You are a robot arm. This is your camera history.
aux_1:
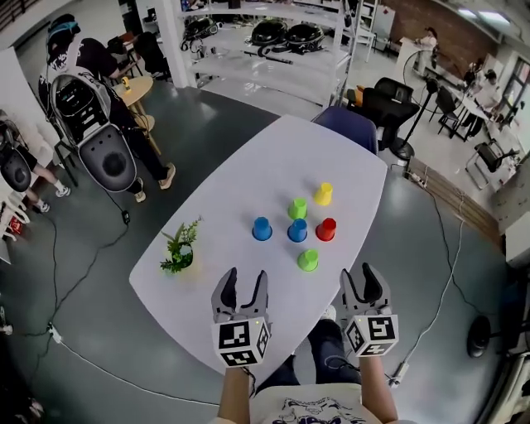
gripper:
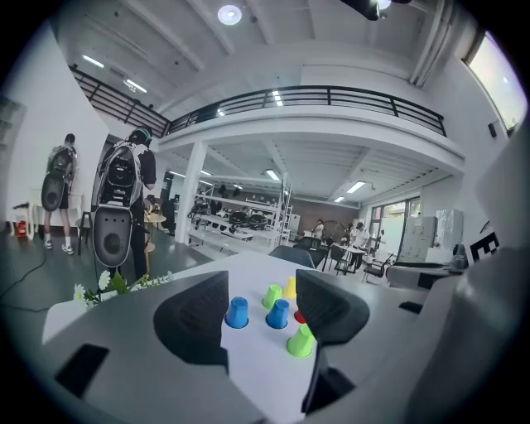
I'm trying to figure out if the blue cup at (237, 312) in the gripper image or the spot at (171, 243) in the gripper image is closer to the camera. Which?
the blue cup at (237, 312) in the gripper image
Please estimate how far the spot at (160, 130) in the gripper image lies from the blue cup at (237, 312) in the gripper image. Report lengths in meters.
6.09 meters
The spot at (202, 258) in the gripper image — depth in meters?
2.34 meters
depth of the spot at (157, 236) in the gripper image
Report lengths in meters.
2.66 meters
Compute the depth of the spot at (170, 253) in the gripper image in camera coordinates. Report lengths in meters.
2.07 meters
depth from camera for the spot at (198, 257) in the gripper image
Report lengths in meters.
2.32 meters
